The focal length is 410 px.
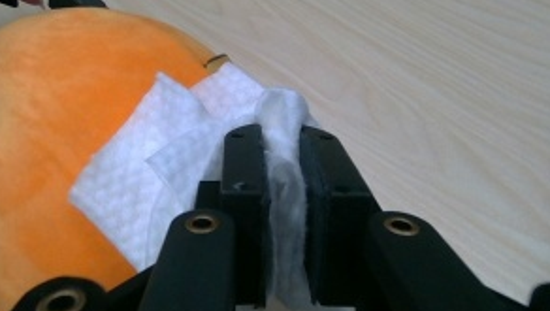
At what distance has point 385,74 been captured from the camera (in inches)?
10.16

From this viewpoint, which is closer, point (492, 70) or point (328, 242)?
point (328, 242)

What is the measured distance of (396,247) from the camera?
6.6 centimetres

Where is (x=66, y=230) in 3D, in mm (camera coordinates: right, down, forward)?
(-49, 18, 93)

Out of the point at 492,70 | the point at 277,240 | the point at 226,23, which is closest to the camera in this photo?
the point at 277,240

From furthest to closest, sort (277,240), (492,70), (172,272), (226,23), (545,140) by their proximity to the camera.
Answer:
(226,23) → (492,70) → (545,140) → (277,240) → (172,272)

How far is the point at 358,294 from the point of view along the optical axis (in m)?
0.079

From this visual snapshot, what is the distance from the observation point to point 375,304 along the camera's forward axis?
0.231 feet

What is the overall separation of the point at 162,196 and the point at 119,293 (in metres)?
0.038

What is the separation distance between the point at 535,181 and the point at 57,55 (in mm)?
223

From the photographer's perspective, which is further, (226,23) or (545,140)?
(226,23)

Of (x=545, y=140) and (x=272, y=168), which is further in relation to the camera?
(x=545, y=140)

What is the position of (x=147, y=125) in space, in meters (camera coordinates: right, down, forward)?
(-0.035, -0.008, 0.108)

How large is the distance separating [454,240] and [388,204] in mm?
32

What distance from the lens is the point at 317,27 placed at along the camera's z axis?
0.929 feet

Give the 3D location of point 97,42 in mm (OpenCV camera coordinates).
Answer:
(-54, -34, 119)

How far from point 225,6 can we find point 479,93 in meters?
0.179

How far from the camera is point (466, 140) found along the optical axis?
23.1cm

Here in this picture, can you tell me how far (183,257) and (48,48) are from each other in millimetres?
88

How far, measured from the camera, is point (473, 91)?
0.821 feet

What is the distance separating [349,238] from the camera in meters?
0.078

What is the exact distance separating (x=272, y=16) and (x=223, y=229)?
0.250m

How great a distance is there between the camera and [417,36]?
27.7cm
